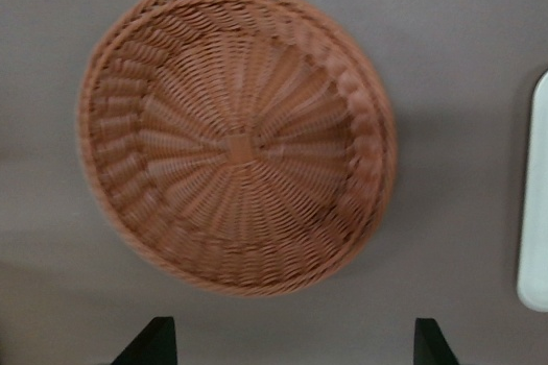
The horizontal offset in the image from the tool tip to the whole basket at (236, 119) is 76 mm to the left.
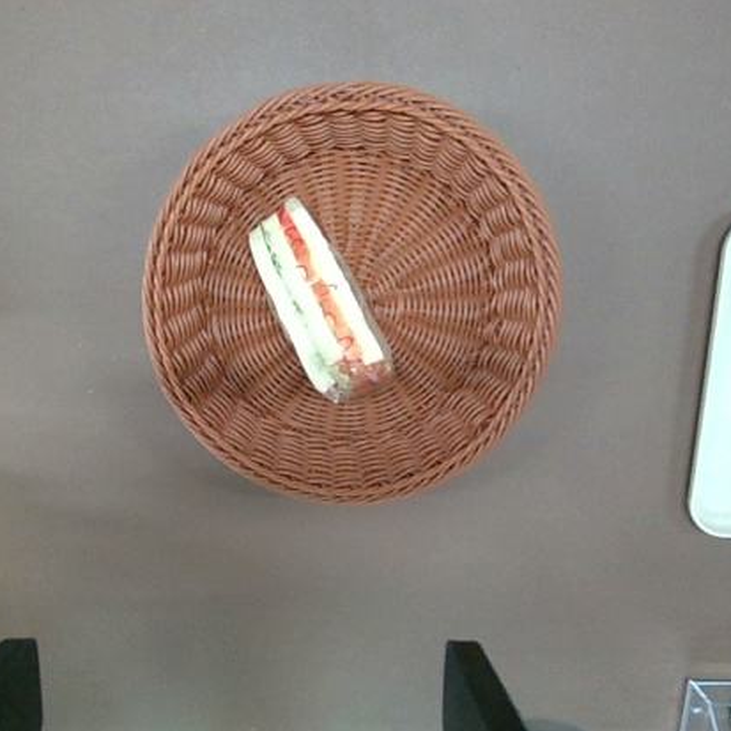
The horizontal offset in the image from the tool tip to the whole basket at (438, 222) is 116 mm to the right.
